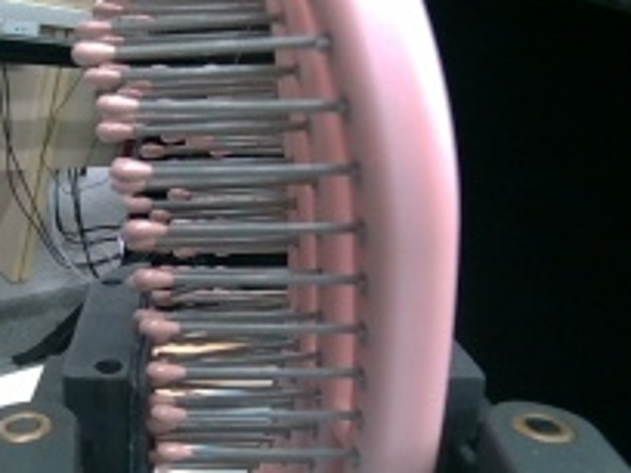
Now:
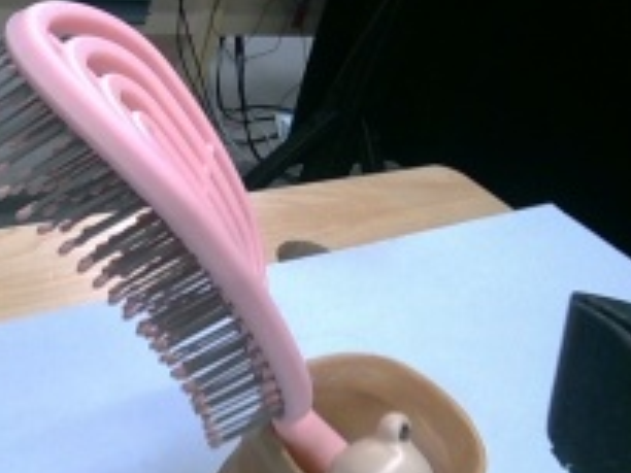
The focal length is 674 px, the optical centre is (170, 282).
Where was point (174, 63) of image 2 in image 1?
[9, 197]
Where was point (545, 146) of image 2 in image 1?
hidden
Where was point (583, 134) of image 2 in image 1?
hidden
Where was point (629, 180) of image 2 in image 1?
hidden
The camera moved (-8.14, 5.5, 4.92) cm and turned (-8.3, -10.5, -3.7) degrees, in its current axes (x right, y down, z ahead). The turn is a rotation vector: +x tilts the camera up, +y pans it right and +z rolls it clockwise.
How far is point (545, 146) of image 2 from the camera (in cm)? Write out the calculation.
Same point in image 1: hidden, so can't triangulate
Estimated depth ~ 121.4 cm
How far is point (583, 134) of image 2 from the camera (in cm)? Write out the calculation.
Same point in image 1: hidden, so can't triangulate
Estimated depth ~ 114.7 cm
